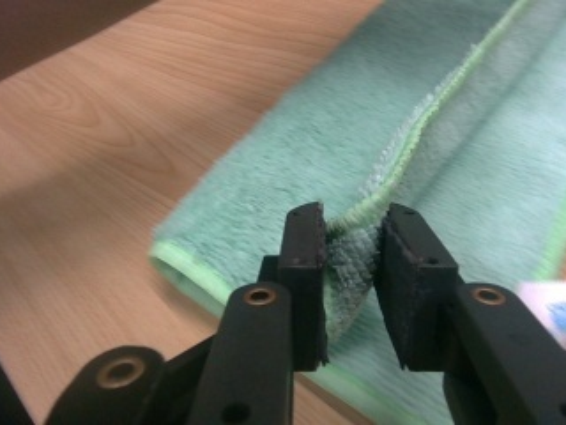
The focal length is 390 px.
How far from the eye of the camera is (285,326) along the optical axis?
61mm

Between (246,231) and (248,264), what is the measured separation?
0.019 meters

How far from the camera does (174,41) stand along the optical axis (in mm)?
286

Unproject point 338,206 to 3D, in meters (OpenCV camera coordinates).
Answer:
(0.023, -0.002, 0.153)

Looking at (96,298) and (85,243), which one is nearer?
(96,298)

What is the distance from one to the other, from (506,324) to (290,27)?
0.249 meters

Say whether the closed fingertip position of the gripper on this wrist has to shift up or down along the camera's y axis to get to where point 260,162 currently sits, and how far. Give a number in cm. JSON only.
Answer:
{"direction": "up", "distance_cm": 3.2}

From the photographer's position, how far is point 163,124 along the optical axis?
0.223 metres

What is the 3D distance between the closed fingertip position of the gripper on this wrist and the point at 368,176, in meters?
0.055

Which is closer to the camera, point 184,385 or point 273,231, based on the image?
point 184,385

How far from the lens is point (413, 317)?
0.072 meters

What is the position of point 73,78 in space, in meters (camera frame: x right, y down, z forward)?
(-0.149, -0.095, 0.287)

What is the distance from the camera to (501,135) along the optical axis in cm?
15.6

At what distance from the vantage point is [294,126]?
0.623ft

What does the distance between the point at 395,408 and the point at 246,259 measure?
68 millimetres

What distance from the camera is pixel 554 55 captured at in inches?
6.86

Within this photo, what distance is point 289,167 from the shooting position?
6.84 inches

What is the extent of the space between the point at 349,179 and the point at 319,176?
0.044 ft

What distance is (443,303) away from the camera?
71 millimetres

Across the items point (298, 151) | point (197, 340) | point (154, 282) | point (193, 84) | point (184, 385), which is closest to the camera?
point (184, 385)

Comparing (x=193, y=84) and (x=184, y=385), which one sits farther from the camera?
(x=193, y=84)

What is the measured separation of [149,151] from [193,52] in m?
0.097

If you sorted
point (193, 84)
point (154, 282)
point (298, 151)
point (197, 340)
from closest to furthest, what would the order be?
point (197, 340) < point (154, 282) < point (298, 151) < point (193, 84)

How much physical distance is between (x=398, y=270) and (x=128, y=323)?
11.1cm

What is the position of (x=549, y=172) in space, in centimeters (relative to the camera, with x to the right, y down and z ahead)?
(10.3, -1.5, 13.9)

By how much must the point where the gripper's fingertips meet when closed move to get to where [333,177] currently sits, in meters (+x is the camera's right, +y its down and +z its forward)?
(0.003, -0.023, 0.054)

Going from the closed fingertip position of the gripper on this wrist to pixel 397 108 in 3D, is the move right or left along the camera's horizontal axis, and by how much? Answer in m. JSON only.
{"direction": "right", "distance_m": 0.036}
